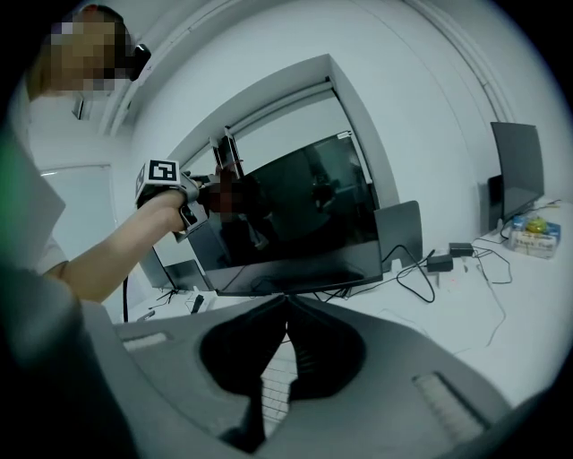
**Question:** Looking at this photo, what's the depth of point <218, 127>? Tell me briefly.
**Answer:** Point <218, 127> is at a depth of 70.5 centimetres.

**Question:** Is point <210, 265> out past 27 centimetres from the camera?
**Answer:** yes

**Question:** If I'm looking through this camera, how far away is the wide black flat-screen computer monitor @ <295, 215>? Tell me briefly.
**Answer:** In camera coordinates, the wide black flat-screen computer monitor @ <295, 215> has a depth of 31.1 centimetres.

